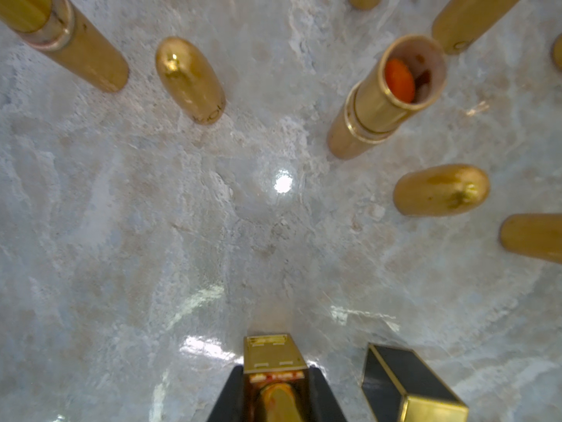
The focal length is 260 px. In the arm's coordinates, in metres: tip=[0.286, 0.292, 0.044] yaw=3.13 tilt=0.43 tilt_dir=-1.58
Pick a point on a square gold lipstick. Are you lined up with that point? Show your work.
Square gold lipstick: at (274, 400)
Going straight down, the gripper lands at: (282, 379)
Error right in the picture: about -0.002 m
Error up in the picture: about 0.008 m (measured parallel to the ground, though from here the point appears below the landing spot)
Picture right, in the arm's axes = (cos(yaw), sin(yaw)) = (cos(3.13), sin(3.13)) = (-1.000, 0.012)
Picture up, in the arm's axes = (-sin(yaw), cos(yaw)) = (-0.012, -1.000)
Move = error right * picture right + error up * picture up = -0.002 * (-1.000, 0.012) + 0.008 * (-0.012, -1.000) = (0.002, -0.008) m
Goal = tip + move = (0.286, 0.292) + (0.002, -0.008) = (0.288, 0.284) m
Distance to move = sqrt(0.002^2 + (-0.008)^2) = 0.008 m
Lined up (within 0.02 m)? 0.008 < 0.02, so yes
